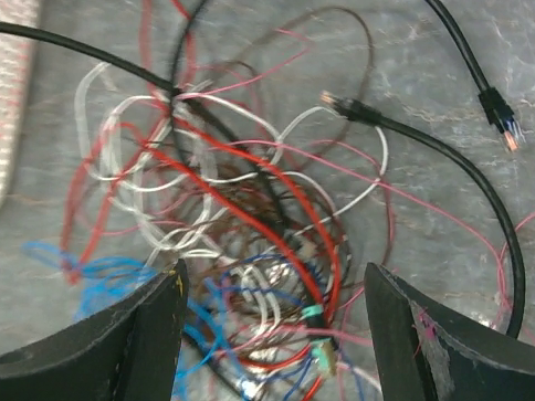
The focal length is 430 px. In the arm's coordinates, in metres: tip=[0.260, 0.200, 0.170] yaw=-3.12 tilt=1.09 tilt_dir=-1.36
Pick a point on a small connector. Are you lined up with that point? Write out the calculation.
Small connector: at (499, 114)
Where the gripper would land if lowered vertically: (355, 286)
Offset right in the image ≈ 0.097 m
Offset up in the image ≈ 0.104 m
Image right, in the arm's axes = (cos(yaw), sin(yaw)) = (cos(-3.12), sin(-3.12)) = (-1.000, -0.022)
Image up, in the arm's axes = (-sin(yaw), cos(yaw)) = (0.022, -1.000)
Move = offset right × image right + offset up × image up = 0.097 × (-1.000, -0.022) + 0.104 × (0.022, -1.000) = (-0.095, -0.106) m
New position = tip + move = (0.260, 0.200) + (-0.095, -0.106) = (0.165, 0.094) m
Distance to move = √((-0.095)² + (-0.106)²) = 0.142 m
Lined up (within 0.02 m)? 0.142 ≥ 0.02, so no
